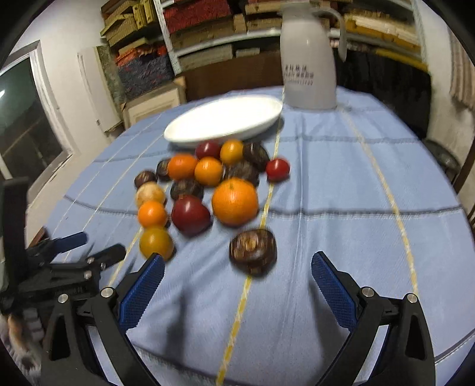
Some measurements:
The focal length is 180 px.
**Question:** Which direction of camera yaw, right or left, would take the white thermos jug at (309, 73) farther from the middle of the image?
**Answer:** left

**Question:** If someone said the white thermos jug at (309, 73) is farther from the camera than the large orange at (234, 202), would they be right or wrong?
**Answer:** right

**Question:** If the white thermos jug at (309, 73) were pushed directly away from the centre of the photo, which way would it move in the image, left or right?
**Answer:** right

